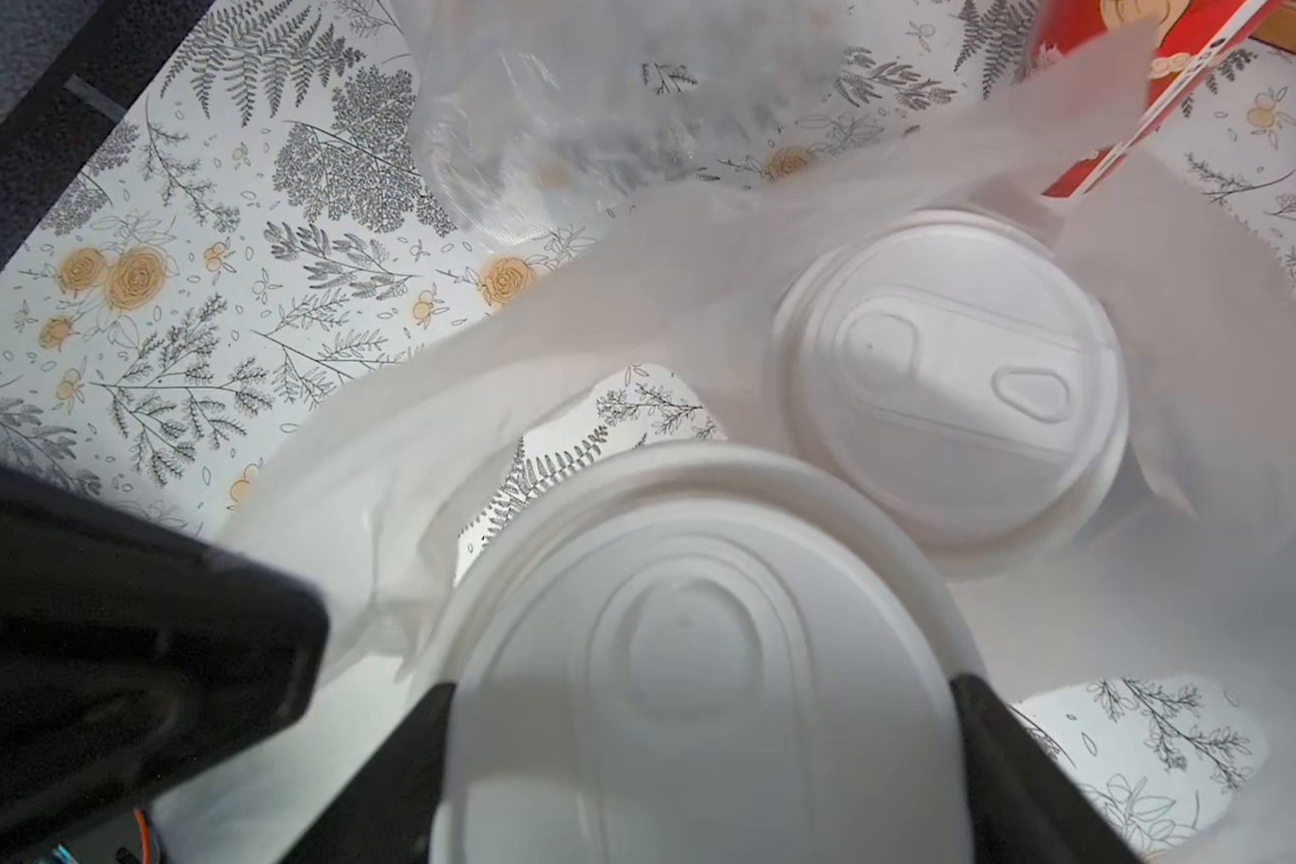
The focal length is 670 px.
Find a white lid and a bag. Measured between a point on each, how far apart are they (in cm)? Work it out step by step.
White lid: pixel (704, 765), depth ≈ 8.4 cm
Bag: pixel (1242, 574), depth ≈ 29.4 cm
Difference across the image ≈ 24.4 cm
Depth difference = 29.4 - 8.4 = 21.0 cm
Total distance = √(difference across the image² + depth difference²) = √(24.4² + 21.0²) = 32.2 cm
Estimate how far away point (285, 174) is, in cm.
42.2
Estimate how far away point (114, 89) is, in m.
0.489
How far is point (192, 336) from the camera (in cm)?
39.7
